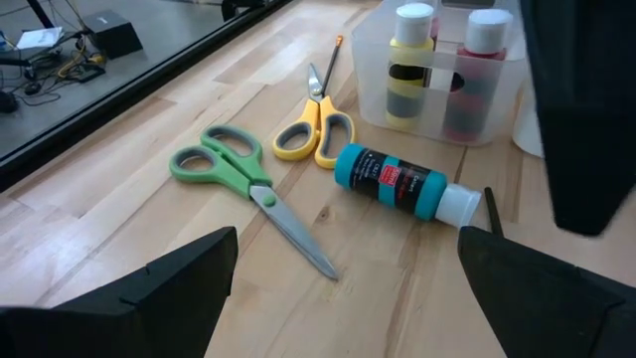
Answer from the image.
Question: Splitting the photo into two halves along a vertical line through the gripper, is the teal paint bottle located at (x=400, y=181) missing from the right or left part? Return JSON.
Answer: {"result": "left"}

Question: Which of the image's two halves, right or left, should you print if you want the red bottle located at (x=473, y=75) in the print? Return JSON.
Answer: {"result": "right"}

Question: If this photo were rotated 180 degrees, which would then sit nearer the top edge, the yellow-and-black bottle located at (x=409, y=65) or the teal paint bottle located at (x=400, y=181)? Return JSON.
Answer: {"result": "the teal paint bottle"}

